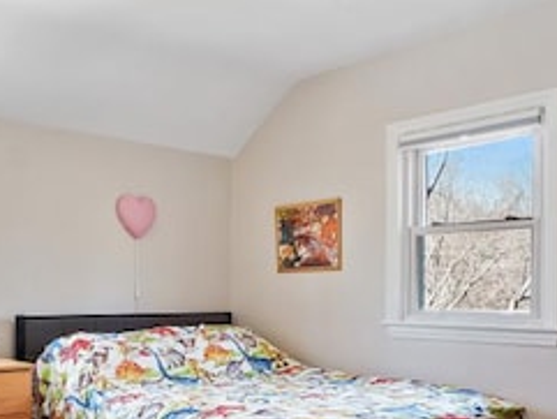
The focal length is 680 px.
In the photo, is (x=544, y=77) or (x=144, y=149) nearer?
(x=544, y=77)

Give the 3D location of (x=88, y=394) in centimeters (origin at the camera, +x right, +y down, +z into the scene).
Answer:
(-87, 85, 297)

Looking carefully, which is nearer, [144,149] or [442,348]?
[442,348]

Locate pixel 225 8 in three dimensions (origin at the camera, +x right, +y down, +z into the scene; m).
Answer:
(-0.26, -0.89, 3.23)

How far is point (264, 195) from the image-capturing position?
4435 millimetres

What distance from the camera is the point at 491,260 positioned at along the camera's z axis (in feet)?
11.4

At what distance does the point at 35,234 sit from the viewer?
367 cm

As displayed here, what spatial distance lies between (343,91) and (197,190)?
3.68 ft

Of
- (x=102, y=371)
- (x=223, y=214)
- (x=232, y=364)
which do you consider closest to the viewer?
(x=102, y=371)

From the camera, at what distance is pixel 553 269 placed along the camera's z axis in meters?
3.14

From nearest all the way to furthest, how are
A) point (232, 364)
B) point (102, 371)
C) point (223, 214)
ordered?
point (102, 371) < point (232, 364) < point (223, 214)

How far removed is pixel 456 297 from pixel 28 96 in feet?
8.04

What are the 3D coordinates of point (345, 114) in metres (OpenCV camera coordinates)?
(0.35, -0.51, 4.01)

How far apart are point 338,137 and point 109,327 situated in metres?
1.71

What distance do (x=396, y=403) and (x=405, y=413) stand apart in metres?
0.22

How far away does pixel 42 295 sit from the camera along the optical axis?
3654 mm

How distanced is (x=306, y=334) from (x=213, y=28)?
180 cm

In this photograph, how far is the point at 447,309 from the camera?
3.58 metres

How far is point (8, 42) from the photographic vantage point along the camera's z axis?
3.21 meters

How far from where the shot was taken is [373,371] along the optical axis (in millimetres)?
3714

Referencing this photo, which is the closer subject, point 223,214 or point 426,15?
point 426,15

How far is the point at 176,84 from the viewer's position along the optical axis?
3.93 meters

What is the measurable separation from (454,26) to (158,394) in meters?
2.24
